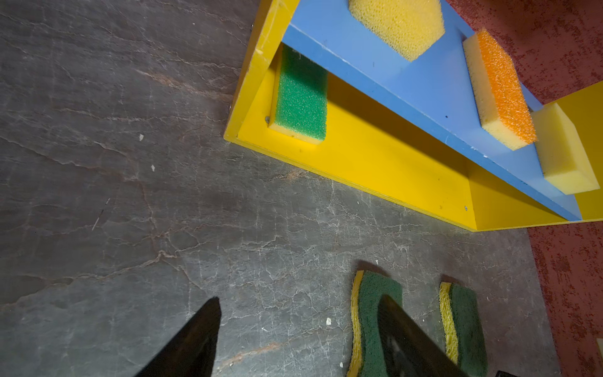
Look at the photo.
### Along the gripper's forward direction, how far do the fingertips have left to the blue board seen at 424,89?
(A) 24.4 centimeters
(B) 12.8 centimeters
(B) 12.8 centimeters

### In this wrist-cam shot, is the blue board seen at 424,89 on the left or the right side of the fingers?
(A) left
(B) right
(B) right

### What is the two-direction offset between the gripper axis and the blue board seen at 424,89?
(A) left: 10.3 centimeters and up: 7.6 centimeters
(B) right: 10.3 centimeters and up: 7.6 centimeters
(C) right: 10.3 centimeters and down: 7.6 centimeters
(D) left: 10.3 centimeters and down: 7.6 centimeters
(B) right: 10.3 centimeters and up: 7.6 centimeters

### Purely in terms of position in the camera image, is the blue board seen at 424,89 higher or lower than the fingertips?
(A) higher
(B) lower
(A) higher

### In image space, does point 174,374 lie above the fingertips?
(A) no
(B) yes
(A) no

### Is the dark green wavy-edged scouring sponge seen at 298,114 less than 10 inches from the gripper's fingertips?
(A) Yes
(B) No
(A) Yes

